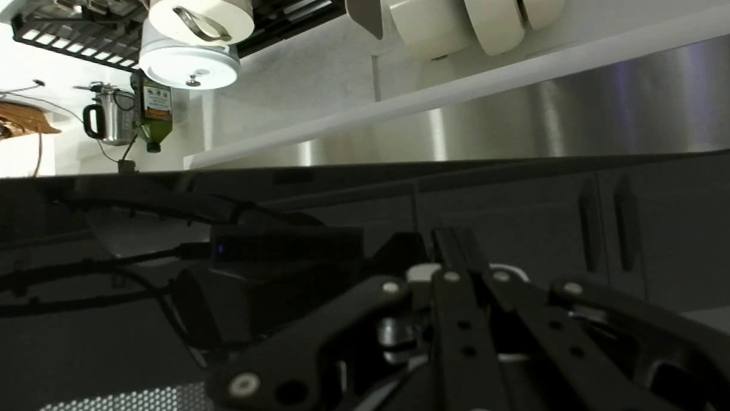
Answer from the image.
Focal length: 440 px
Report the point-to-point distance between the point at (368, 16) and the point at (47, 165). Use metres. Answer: 2.1 meters.
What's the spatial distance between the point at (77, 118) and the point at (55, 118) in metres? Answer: 0.1 meters.
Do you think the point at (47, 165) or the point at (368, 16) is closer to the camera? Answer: The point at (368, 16).
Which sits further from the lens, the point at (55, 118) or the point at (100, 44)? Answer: The point at (55, 118).
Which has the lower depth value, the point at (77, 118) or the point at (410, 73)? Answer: The point at (410, 73).
